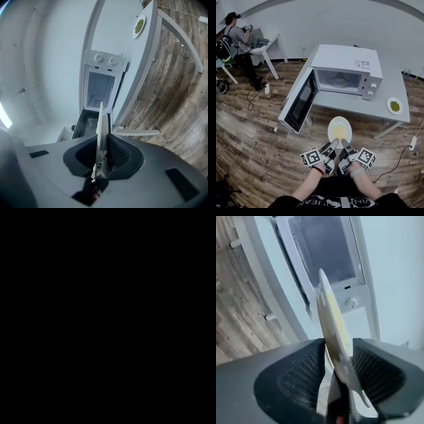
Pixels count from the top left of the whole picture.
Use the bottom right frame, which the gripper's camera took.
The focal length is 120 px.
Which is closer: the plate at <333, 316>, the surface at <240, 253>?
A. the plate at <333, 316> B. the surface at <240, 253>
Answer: A
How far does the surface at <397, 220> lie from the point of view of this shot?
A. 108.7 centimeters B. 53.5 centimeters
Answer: A
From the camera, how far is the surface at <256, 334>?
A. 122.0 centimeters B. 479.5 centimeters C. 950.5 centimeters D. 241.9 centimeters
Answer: A
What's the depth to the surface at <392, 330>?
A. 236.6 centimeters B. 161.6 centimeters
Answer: A
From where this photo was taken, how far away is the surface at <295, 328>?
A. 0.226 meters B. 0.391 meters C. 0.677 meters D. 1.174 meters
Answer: B
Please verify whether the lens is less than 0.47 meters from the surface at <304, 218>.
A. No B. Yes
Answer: B
